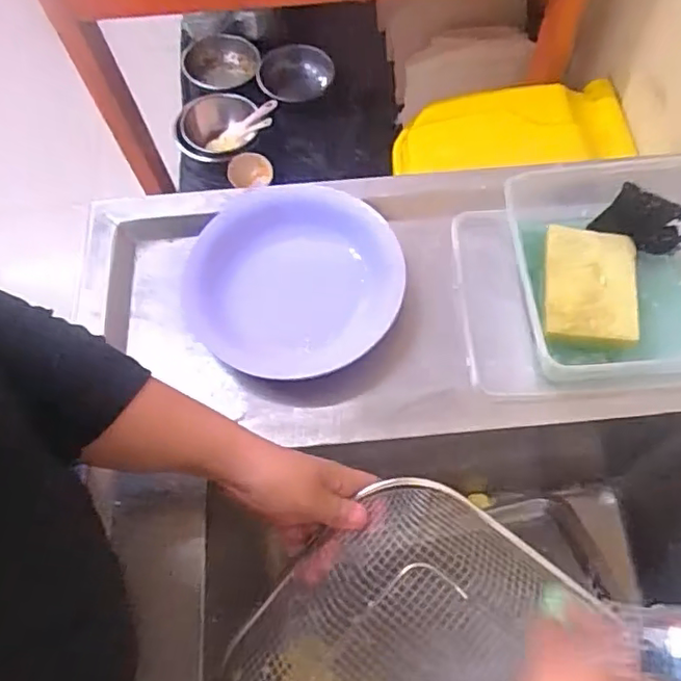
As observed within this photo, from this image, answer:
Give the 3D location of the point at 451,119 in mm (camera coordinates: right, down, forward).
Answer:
(181, -360, 999)

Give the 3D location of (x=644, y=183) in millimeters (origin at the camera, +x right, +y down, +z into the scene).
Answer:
(279, -144, 559)

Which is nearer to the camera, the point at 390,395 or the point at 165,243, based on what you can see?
the point at 390,395

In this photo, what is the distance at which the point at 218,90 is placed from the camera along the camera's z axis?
151.0 cm

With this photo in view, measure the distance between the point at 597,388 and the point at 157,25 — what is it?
1.367 meters

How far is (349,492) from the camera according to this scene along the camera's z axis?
1.586 feet

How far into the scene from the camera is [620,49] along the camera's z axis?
1166 millimetres

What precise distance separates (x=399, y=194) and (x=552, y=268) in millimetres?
169

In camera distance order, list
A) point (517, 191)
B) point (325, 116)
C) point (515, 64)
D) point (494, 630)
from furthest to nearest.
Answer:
point (325, 116)
point (515, 64)
point (517, 191)
point (494, 630)

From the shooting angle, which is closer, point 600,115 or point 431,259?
point 431,259

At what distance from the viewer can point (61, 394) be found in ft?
1.381

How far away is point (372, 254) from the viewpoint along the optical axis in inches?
22.70

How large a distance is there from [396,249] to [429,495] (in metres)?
0.221

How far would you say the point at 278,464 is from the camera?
0.456m

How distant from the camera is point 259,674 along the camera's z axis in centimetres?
46.0

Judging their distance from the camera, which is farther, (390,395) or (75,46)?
(75,46)

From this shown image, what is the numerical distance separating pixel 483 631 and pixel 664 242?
0.368m

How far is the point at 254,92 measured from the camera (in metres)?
1.541

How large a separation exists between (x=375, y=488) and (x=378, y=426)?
61 mm

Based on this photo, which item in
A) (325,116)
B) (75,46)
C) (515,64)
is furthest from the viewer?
(325,116)

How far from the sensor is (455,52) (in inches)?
46.85

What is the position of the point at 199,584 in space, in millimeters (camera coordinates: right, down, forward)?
(-108, 187, 487)

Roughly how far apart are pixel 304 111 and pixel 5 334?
1.258 m
